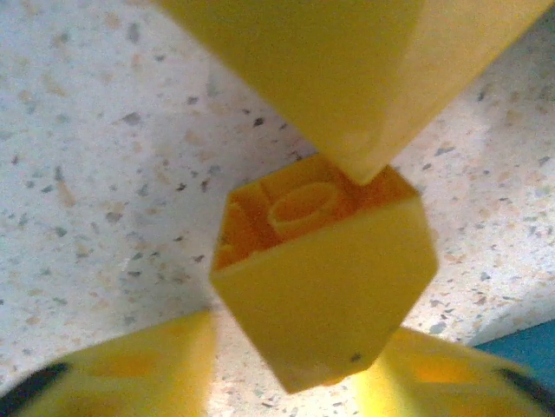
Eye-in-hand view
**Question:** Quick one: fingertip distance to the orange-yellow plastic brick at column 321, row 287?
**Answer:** Distance is 0.046 meters.

